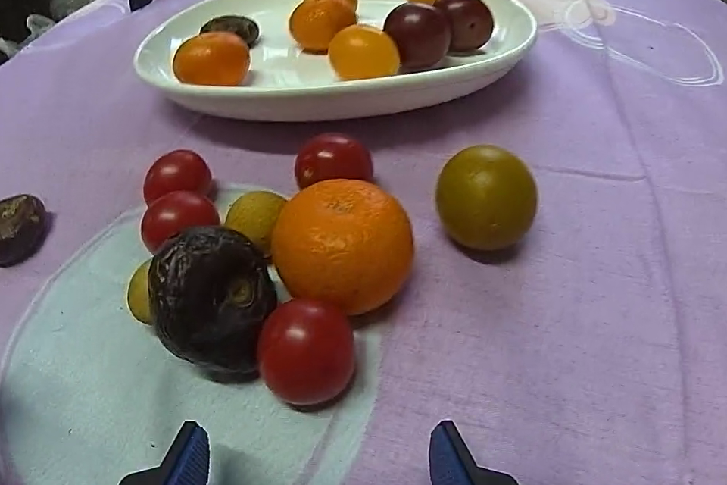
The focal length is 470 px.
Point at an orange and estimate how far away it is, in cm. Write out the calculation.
Pixel: (343, 245)
Edges: (277, 218), (410, 268)
Size in the image = sqrt((410 - 277)^2 + (268 - 218)^2) = 142 px
True size: about 4.4 cm
Depth = focal length * true size / size in the image = 470 * 4.4 / 142 = 14.6 cm
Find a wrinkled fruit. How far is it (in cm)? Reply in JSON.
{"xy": [213, 301], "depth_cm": 13.3}
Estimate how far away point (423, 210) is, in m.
0.18
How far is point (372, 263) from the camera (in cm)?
13.4
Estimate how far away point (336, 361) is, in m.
0.13
